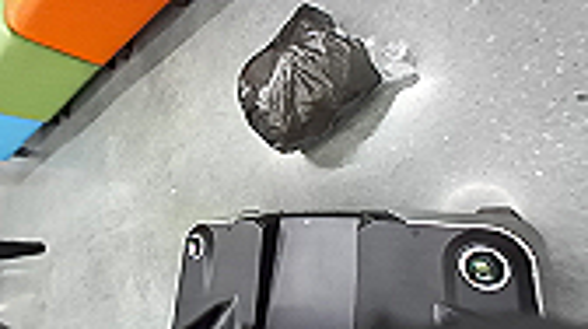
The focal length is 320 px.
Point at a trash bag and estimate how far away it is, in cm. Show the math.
Location: (306, 89)
Opposite edges: (270, 47), (339, 117)
Span in the image = sqrt((339 - 270)^2 + (117 - 47)^2) = 98 px
True span ≈ 22.7 cm
Depth = focal length * true span / span in the image = 320 * 22.7 / 98 = 74.1 cm
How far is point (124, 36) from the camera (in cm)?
133.2
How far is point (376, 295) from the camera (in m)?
0.469
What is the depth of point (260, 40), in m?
1.064
